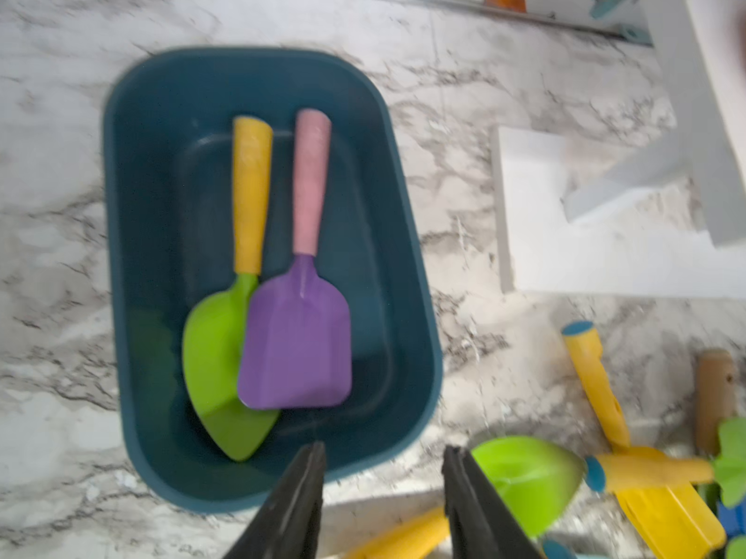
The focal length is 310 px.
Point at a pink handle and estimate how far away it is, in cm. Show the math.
Pixel: (314, 125)
Edge pixels: (302, 254), (314, 110)
Apparent size = √((314 - 302)² + (254 - 110)²) = 144 px
Real size ≈ 10.0 cm
Distance = focal length · real size / apparent size = 310 · 10.0 / 144 = 21.5 cm
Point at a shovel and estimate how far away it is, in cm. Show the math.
Pixel: (295, 361)
Edge pixels: (294, 144), (294, 407)
Apparent size = 407 - 144 = 263 px
Real size ≈ 17.3 cm
Distance = focal length · real size / apparent size = 310 · 17.3 / 263 = 20.4 cm
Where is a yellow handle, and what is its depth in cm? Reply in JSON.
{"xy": [252, 153], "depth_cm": 21.4}
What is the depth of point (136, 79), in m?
0.179
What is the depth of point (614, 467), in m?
0.245
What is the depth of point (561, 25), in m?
0.386
